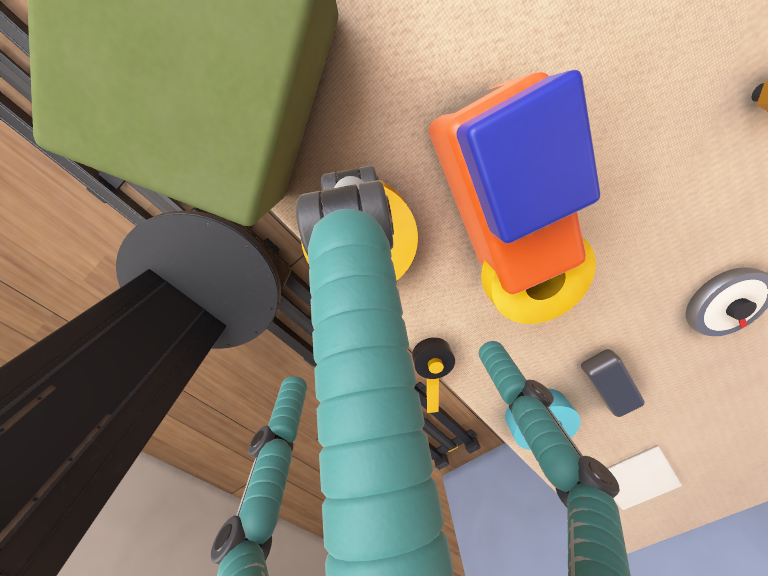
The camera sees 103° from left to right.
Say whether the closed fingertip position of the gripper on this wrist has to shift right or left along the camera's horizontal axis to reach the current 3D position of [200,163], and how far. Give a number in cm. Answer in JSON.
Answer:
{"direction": "left", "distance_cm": 12.2}

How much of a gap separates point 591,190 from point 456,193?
0.117 metres

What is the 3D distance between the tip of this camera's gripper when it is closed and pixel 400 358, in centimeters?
13.0

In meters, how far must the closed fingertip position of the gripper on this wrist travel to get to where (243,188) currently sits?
0.136

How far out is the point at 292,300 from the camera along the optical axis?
1.195m

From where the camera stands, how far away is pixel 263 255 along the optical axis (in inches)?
33.41

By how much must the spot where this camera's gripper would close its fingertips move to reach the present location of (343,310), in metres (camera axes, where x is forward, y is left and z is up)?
(-0.128, 0.005, 0.015)

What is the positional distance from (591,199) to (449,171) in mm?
119

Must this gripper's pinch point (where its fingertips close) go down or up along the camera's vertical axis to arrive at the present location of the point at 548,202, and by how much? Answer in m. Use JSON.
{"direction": "up", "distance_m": 0.079}

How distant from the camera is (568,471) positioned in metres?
0.117

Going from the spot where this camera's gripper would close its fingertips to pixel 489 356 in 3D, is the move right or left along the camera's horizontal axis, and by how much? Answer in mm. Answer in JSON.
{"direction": "right", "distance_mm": 62}

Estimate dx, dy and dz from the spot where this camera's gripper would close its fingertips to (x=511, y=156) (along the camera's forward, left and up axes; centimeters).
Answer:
(2.5, -8.5, 10.5)

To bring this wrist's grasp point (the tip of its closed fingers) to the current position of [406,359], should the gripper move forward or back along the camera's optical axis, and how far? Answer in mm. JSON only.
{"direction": "back", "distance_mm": 129}

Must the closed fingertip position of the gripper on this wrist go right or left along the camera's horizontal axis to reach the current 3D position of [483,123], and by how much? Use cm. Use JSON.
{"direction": "right", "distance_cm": 6.3}

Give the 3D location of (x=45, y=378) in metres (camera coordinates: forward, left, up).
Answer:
(0.526, 0.585, -0.156)

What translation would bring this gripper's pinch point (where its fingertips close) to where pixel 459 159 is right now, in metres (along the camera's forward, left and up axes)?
(0.061, -0.059, 0.118)

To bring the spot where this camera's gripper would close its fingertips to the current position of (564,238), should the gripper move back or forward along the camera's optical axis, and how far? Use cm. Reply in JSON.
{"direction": "forward", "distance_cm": 9.3}

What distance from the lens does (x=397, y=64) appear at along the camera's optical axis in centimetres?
27.6

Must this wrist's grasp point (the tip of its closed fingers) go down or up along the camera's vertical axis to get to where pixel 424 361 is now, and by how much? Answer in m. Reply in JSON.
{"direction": "down", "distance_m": 0.081}

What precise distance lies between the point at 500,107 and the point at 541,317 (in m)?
0.214
